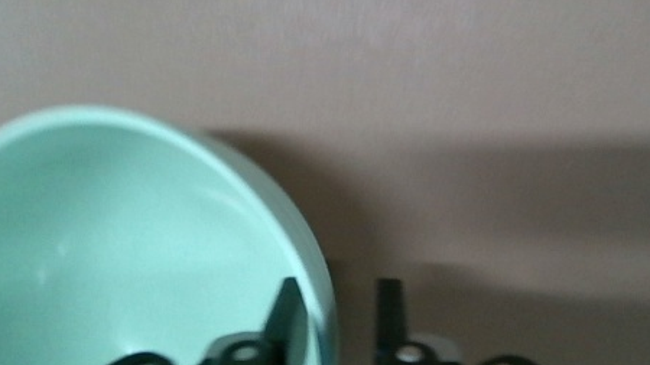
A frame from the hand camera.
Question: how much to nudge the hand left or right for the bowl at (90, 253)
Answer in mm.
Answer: 98 mm left

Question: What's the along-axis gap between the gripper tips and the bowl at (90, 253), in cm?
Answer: Around 4.6 cm

